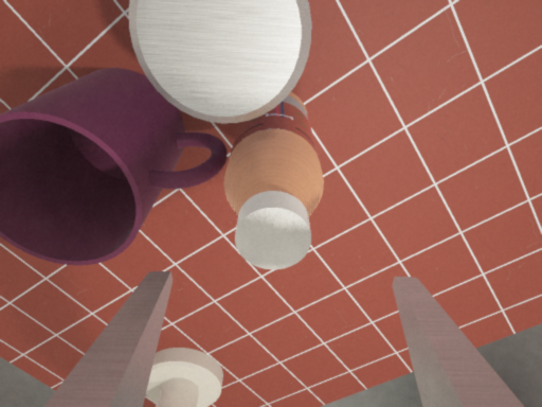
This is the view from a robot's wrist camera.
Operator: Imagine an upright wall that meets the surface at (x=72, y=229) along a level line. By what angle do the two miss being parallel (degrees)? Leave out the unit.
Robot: 0
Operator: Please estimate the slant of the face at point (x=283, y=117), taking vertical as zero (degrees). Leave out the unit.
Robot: 0
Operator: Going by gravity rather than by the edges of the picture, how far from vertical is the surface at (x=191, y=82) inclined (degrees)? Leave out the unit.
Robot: 90
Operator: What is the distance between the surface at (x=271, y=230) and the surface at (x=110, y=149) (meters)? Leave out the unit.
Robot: 0.09
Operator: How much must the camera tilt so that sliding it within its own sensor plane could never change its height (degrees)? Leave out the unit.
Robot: 31
